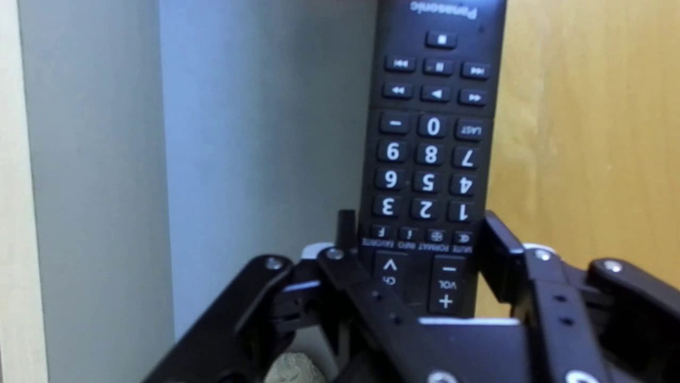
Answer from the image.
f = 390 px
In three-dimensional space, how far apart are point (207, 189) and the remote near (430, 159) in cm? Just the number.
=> 32.2
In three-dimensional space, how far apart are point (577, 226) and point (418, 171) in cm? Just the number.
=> 9.9
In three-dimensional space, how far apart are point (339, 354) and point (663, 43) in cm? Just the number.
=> 20.3
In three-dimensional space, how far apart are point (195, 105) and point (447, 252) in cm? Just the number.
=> 34.1
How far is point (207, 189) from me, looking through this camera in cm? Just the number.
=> 41.7
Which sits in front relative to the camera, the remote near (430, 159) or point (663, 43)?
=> remote near (430, 159)
